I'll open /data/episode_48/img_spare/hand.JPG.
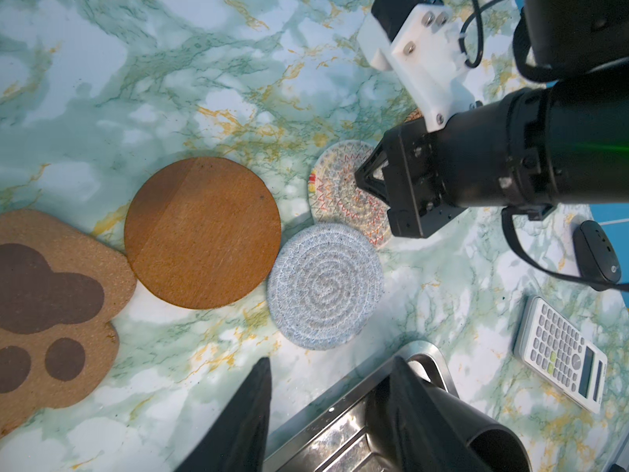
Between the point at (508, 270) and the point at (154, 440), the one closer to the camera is the point at (154, 440).
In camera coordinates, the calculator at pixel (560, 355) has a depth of 33.1 cm.
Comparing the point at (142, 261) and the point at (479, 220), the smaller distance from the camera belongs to the point at (142, 261).
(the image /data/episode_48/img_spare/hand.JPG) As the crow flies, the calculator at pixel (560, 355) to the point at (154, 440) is 44.8 cm.
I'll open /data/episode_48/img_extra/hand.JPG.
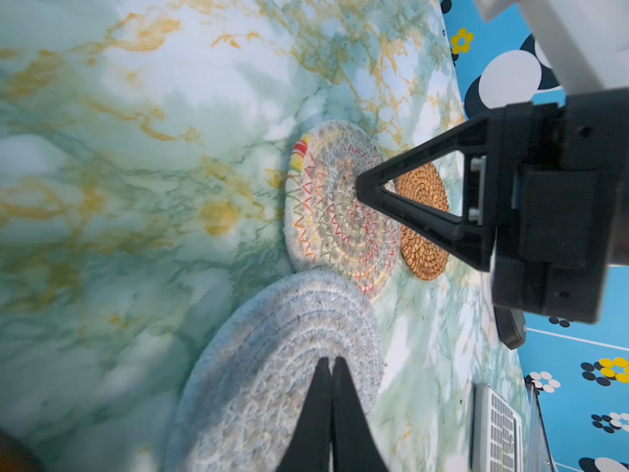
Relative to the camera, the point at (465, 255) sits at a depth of 11.9 cm.
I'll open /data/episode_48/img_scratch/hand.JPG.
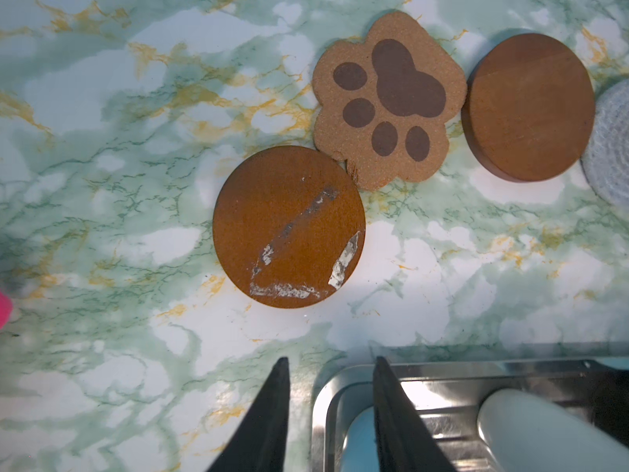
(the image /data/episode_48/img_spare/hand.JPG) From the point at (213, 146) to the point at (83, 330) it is 15.0 cm.
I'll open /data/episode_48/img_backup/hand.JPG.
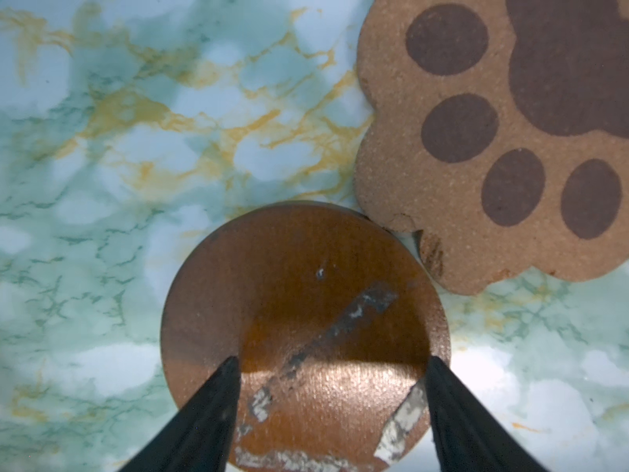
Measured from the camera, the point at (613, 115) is 7.9 cm away.
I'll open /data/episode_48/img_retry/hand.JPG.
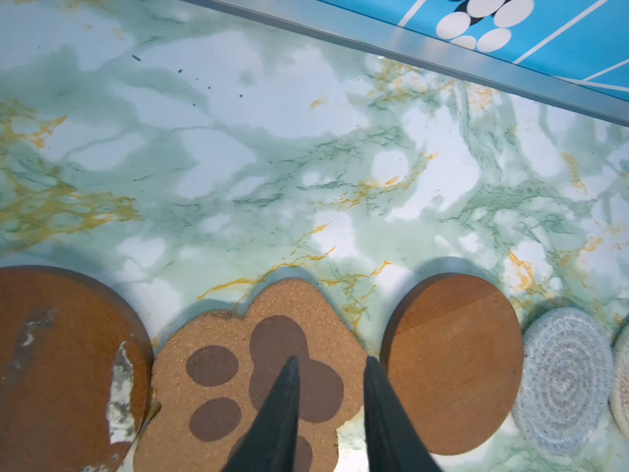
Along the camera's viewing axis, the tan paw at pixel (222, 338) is 15.0 cm out.
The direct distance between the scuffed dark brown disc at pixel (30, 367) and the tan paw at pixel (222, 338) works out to 8.0 cm.
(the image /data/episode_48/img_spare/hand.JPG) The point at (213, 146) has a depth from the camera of 22.1 cm.
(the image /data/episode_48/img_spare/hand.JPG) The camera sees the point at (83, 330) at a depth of 18.6 cm.
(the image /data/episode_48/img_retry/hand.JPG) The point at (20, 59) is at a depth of 13.3 cm.
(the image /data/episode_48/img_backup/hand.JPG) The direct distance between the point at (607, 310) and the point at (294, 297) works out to 12.3 cm.
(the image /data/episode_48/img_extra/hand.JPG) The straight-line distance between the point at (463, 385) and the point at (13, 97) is 36.0 cm.
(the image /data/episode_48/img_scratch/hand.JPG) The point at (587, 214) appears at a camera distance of 21.9 cm.
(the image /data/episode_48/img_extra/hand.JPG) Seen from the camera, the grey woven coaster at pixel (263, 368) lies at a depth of 10.9 cm.
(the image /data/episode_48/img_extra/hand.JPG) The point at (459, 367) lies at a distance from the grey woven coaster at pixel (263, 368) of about 25.2 cm.
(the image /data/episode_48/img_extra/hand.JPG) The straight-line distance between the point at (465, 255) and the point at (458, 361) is 21.0 cm.
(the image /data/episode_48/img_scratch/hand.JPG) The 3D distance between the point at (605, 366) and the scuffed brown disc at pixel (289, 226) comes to 28.6 cm.
